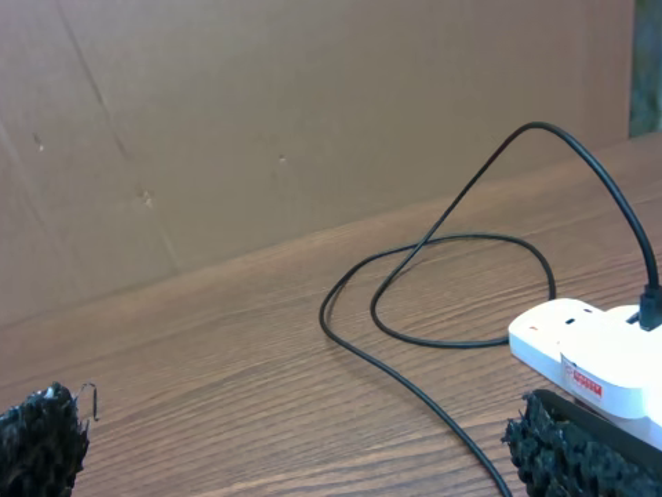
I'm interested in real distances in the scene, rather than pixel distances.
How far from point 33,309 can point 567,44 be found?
2.695 ft

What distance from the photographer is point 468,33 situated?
1.839ft

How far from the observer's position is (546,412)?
0.09m

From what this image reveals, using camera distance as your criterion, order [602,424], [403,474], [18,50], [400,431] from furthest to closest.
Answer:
[18,50]
[400,431]
[403,474]
[602,424]

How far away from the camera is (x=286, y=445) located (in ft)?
1.05

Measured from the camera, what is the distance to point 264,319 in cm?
47.4

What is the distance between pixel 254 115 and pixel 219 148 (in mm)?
63

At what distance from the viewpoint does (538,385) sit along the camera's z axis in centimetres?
31.1

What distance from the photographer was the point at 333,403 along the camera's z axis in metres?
0.34

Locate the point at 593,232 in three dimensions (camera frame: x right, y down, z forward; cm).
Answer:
(26.0, -1.6, 45.6)

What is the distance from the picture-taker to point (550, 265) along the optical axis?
0.43m

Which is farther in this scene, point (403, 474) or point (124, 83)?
point (124, 83)

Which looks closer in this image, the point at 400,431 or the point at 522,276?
the point at 400,431

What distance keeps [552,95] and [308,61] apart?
0.33 m

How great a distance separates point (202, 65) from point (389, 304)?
365 mm

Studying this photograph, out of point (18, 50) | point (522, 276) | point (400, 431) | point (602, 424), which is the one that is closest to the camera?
point (602, 424)

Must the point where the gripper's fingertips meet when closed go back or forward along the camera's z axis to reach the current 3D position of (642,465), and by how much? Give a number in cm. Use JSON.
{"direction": "back", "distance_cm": 3.0}

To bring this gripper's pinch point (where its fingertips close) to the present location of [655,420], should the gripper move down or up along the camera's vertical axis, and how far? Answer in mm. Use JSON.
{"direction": "down", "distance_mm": 56}

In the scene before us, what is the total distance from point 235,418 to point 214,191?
33.5 cm

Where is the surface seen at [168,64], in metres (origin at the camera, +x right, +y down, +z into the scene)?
(-0.198, -0.225, 0.532)

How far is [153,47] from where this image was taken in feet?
1.72

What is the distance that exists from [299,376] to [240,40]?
399 mm

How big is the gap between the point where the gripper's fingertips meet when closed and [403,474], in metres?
0.22

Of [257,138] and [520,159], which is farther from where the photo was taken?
[520,159]

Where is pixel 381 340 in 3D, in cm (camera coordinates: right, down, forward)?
(4.3, 8.0, 39.6)

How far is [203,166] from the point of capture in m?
0.58

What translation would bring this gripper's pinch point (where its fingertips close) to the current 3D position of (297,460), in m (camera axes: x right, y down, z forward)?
(-0.018, 0.111, 0.212)
